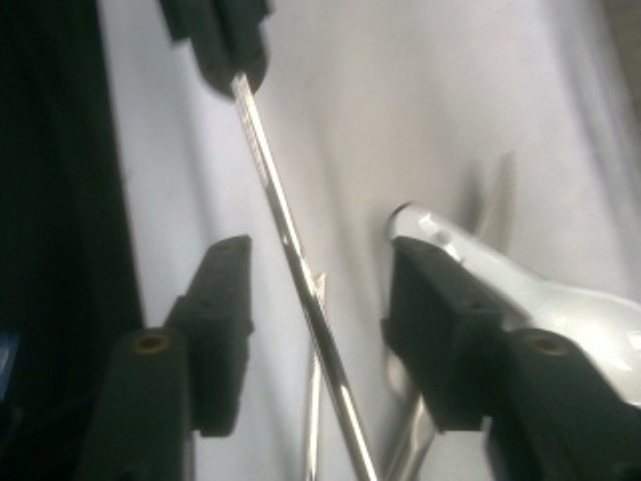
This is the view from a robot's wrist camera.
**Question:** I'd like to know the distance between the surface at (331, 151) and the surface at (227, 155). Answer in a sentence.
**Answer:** As the crow flies, the surface at (331, 151) to the surface at (227, 155) is 4.8 cm.

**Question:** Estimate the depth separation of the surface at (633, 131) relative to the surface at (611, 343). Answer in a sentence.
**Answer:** Taking the surface at (611, 343) as the reference, the surface at (633, 131) is farther away by 3.1 cm.

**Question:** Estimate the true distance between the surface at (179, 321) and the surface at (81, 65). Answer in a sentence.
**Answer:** The real-world distance between the surface at (179, 321) and the surface at (81, 65) is approximately 19.3 cm.

